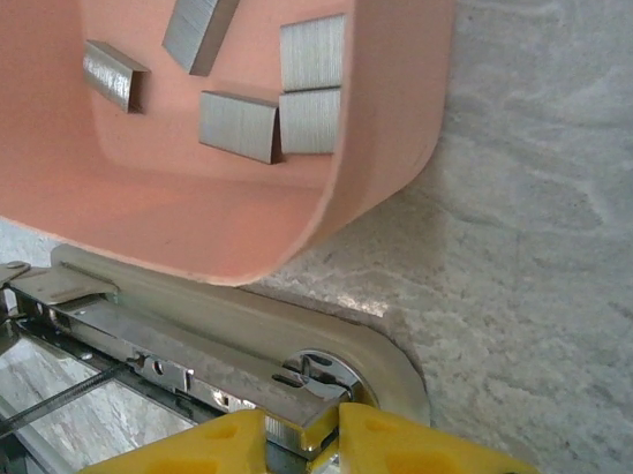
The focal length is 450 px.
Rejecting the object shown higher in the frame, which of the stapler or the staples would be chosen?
The stapler
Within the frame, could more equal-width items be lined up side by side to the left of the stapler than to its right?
No
